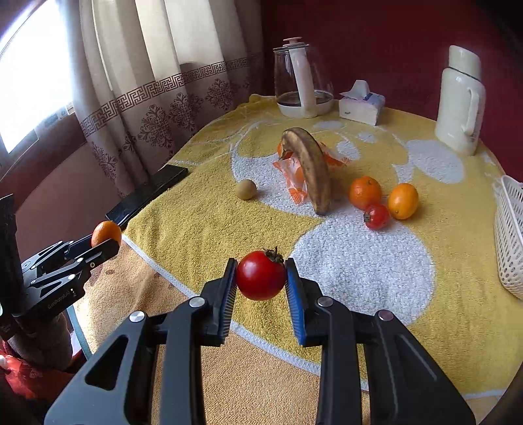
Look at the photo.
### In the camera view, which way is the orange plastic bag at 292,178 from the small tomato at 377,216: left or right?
left

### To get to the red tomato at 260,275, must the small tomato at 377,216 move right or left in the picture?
left

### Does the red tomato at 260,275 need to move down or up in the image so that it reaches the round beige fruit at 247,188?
up

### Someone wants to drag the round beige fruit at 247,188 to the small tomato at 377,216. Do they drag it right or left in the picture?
right

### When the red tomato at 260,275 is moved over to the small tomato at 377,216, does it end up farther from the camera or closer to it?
farther

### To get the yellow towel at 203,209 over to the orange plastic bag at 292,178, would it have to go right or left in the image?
right

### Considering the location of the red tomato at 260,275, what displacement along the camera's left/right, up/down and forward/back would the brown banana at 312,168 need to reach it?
left by 5.5 cm / down by 8.0 cm / back by 9.7 cm

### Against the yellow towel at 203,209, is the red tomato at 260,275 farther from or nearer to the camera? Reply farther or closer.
closer

